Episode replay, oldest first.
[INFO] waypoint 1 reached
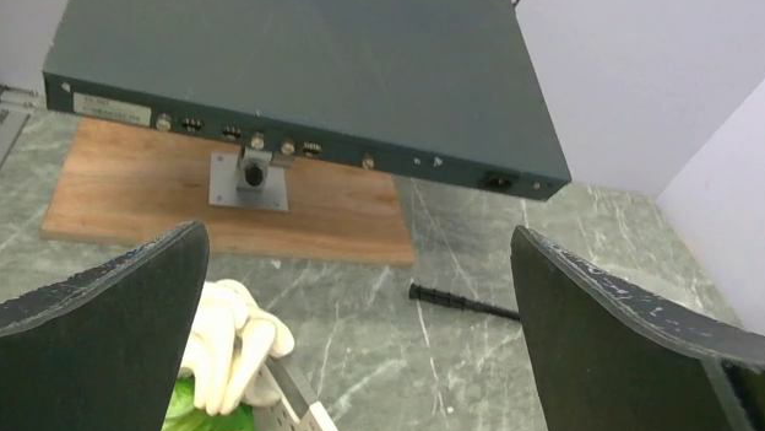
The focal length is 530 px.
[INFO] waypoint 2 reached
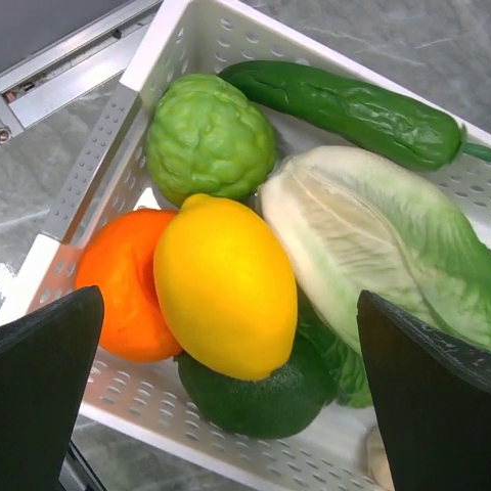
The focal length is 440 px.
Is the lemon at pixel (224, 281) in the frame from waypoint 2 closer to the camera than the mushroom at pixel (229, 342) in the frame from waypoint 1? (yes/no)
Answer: yes
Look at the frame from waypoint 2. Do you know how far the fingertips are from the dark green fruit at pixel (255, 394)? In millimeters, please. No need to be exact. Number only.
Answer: 91
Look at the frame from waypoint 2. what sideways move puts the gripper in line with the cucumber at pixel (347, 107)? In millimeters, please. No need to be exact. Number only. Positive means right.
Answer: 54
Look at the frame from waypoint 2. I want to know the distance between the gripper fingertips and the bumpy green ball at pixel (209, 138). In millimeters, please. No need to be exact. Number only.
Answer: 101
